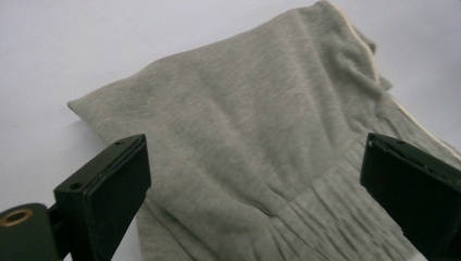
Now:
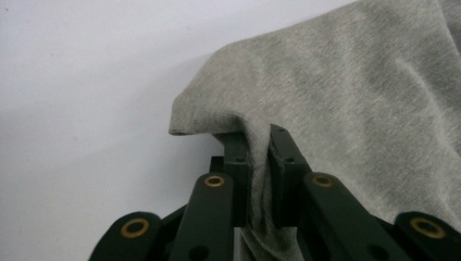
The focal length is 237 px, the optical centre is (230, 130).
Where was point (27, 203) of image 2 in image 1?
out of view
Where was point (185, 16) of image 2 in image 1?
[133, 21]
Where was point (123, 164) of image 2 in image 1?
[58, 147]
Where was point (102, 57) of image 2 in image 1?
[50, 55]
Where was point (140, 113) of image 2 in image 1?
hidden
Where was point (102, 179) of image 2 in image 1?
[36, 160]
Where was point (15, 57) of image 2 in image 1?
out of view
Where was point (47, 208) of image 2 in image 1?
out of view
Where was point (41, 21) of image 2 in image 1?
out of view
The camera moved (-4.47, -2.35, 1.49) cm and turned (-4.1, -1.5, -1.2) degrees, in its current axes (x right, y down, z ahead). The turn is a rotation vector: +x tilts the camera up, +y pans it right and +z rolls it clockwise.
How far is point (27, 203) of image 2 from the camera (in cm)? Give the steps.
Same point in image 1: out of view, so can't triangulate
Estimated depth ~ 12.9 cm
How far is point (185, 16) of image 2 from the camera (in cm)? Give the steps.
Same point in image 1: (133, 21)
Lens distortion: small
With the camera's turn undone = (133, 21) rotated by (4.1, 1.5, 1.2) degrees = (139, -1)
Disparity in x = 139 - 185 = -46 px
Pixels from centre = 139 - 230 = -91 px
Depth = (focal length * move right - pixels from centre * move ahead) / disparity = (237 * (-4.47) - (-91) * 1.49) / (-46) = (-1059.39 - (-135.59)) / (-46) = -923.8 / (-46) = 20.1 cm
